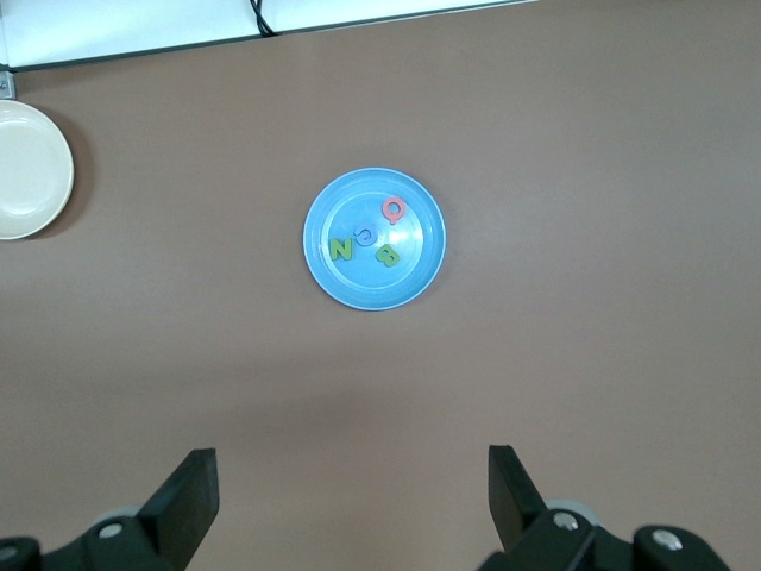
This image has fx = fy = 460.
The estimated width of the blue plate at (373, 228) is 20 cm.
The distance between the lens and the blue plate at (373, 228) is 66 cm.
